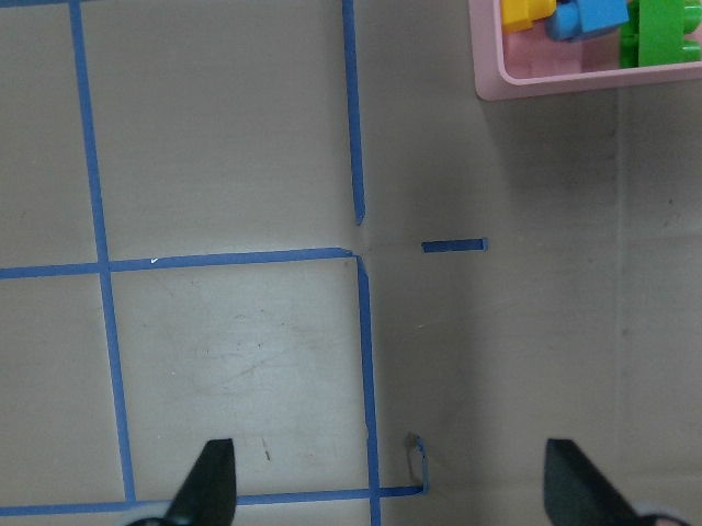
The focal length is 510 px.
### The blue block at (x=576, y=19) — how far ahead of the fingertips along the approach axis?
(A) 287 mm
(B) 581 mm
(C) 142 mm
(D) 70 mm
(A) 287 mm

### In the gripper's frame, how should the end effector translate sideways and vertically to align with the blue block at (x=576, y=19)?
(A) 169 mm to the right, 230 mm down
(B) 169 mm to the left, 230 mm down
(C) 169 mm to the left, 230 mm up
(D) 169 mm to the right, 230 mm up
(D) 169 mm to the right, 230 mm up

